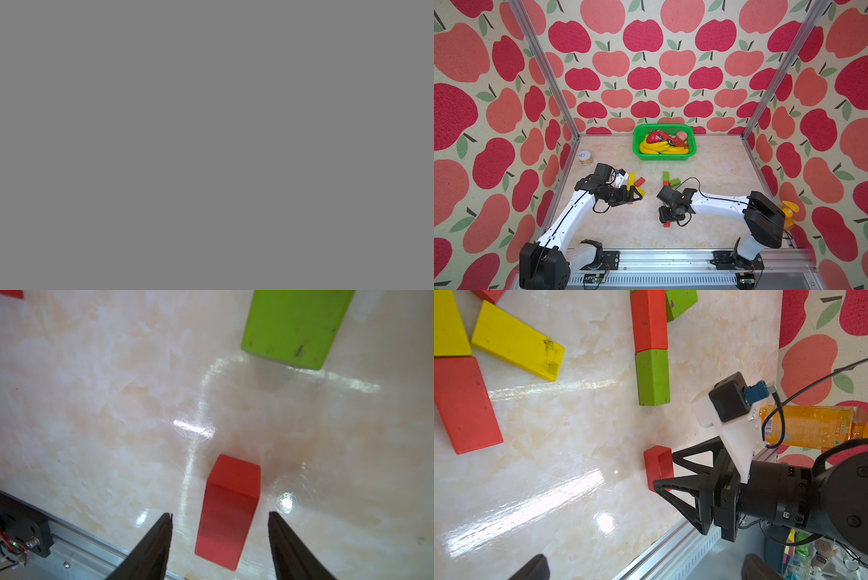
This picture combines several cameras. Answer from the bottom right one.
Measured from the fingertips, the green-red-green column at pixel (649, 318) is 0.226 m away.
